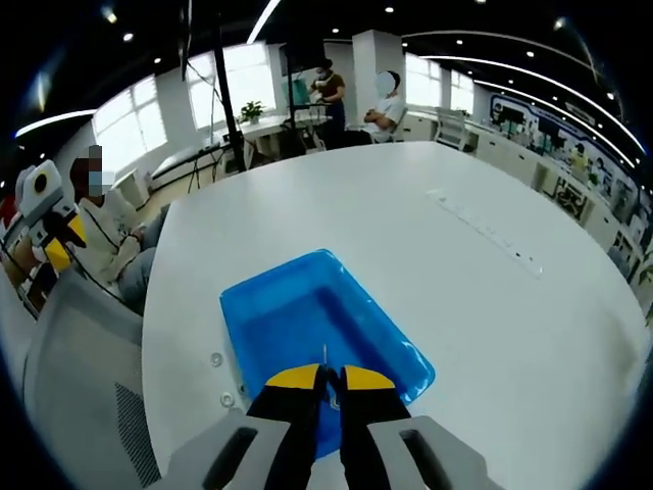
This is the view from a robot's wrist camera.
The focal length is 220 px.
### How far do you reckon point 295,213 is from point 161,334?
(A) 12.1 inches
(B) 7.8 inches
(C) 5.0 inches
A

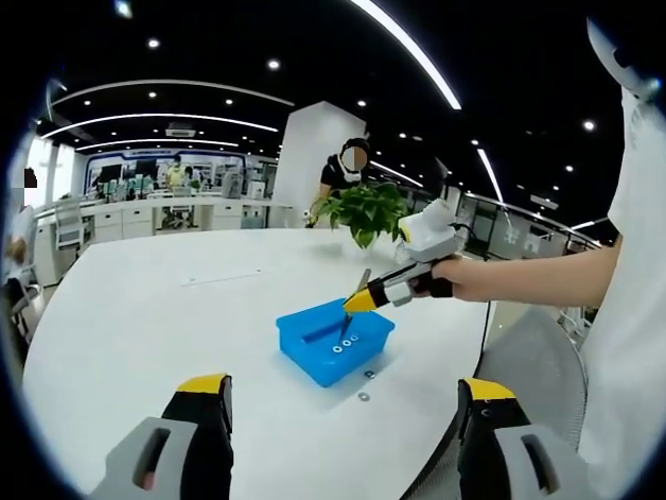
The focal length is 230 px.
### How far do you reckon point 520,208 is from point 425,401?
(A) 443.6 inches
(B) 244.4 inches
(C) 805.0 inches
B

